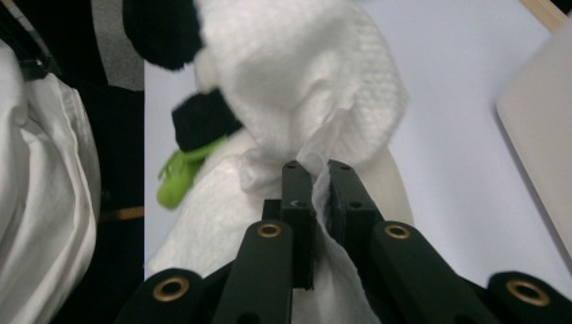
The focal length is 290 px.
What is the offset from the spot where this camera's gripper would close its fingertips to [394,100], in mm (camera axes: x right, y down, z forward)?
(36, -34, 9)

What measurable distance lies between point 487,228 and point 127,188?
36.6cm

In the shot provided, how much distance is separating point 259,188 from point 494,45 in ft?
1.291

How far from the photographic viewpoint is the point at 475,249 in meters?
0.229

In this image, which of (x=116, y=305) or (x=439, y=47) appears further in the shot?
(x=439, y=47)

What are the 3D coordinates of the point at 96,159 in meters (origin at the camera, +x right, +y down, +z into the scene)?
(-0.211, -0.004, 0.325)

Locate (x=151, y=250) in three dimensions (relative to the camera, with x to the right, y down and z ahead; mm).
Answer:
(-100, 65, 217)

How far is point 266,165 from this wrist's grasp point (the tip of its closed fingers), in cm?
1.8

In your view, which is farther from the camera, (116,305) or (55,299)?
(116,305)

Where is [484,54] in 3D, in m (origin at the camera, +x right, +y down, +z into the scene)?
(0.238, -0.130, 0.347)

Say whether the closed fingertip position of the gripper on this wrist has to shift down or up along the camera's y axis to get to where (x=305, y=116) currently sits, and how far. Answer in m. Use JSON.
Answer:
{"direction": "up", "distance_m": 0.026}

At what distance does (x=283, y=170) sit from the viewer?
0.326 feet

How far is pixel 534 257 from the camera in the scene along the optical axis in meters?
0.228

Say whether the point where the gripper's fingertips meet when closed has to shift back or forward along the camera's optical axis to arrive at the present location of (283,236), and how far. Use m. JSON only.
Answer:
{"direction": "back", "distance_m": 0.044}

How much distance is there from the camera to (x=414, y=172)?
0.262m

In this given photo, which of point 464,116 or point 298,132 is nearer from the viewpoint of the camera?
point 298,132

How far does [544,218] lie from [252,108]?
277 millimetres

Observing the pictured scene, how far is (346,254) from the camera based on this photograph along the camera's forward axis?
0.074 m

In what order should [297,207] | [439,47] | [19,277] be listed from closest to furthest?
1. [297,207]
2. [19,277]
3. [439,47]

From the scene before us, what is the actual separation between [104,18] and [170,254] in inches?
68.62

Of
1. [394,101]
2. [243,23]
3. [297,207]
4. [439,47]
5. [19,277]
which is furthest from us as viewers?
[439,47]

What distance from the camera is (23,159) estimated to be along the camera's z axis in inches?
10.26

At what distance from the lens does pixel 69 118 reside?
0.320 meters

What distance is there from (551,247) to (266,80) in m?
0.271

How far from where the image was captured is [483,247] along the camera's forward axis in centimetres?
23.0

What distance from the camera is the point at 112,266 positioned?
0.302 m

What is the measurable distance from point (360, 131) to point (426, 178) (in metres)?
0.170
